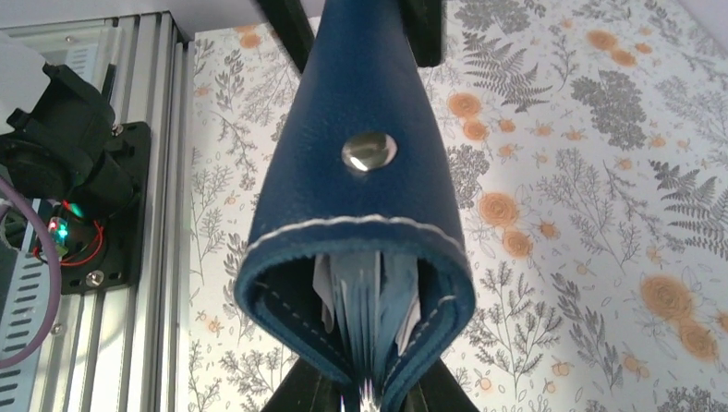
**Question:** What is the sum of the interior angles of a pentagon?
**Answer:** 540 degrees

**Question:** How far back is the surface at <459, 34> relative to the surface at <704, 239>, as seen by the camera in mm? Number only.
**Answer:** 152

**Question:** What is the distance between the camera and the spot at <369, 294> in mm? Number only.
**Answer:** 72

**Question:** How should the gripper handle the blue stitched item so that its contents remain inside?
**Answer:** It should hold the item gently but securely and keep its open end from tipping downward.

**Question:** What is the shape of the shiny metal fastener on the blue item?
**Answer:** The fastener is round, with a slightly domed face.

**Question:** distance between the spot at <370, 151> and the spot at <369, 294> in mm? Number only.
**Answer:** 28

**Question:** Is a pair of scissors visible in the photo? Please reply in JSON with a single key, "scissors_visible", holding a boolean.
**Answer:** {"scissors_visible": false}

